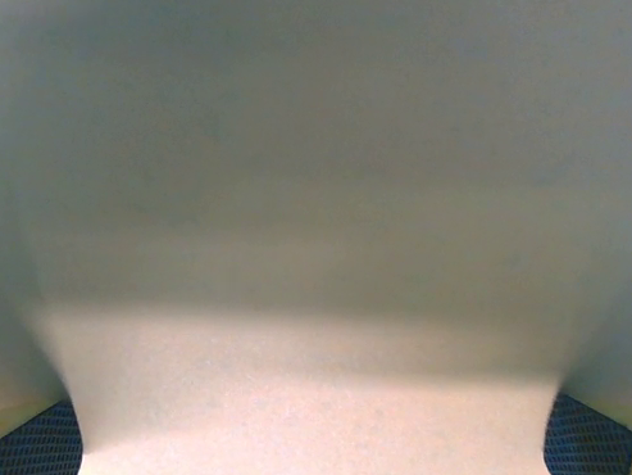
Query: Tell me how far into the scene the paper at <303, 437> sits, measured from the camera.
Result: 93 millimeters.
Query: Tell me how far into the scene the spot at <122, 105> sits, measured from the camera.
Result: 71 millimeters.
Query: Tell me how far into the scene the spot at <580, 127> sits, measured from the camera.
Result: 73 millimeters.
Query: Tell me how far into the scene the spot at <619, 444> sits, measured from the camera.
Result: 74 millimeters.
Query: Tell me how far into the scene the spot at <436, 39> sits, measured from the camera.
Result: 69 millimeters.
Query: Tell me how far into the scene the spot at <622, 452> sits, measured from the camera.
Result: 73 millimeters.
